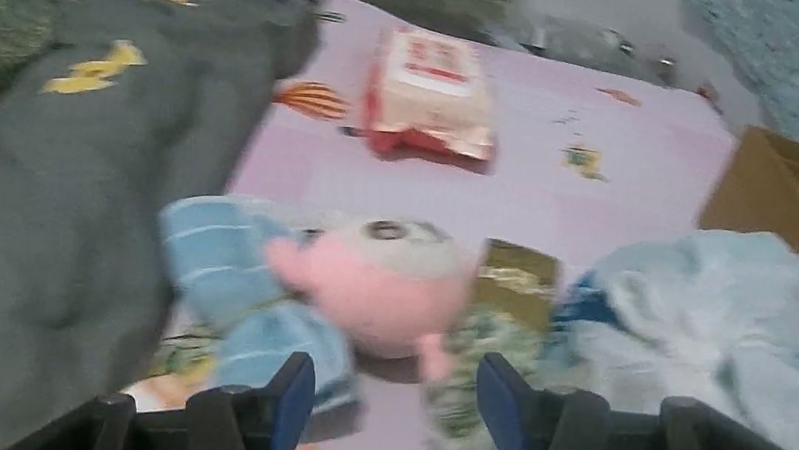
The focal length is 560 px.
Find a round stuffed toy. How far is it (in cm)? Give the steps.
Location: (383, 294)
Endpoints: (345, 334), (394, 218)
Apparent span = sqrt((394 - 345)^2 + (334 - 218)^2) = 126 px
Actual span: about 6.6 cm
Depth = focal length * actual span / apparent span = 560 * 6.6 / 126 = 29.3 cm
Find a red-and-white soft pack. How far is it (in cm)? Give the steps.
Location: (432, 94)
Endpoints: (369, 85), (493, 102)
Apparent span = sqrt((493 - 369)^2 + (102 - 85)^2) = 125 px
Actual span: about 10.9 cm
Depth = focal length * actual span / apparent span = 560 * 10.9 / 125 = 48.8 cm
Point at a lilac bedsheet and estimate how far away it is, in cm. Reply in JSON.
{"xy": [576, 205], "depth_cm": 46.0}
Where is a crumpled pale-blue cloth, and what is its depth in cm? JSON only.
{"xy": [709, 324], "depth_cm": 24.3}
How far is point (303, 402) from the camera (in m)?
0.12
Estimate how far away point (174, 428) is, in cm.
8.9
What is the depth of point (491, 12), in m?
2.18
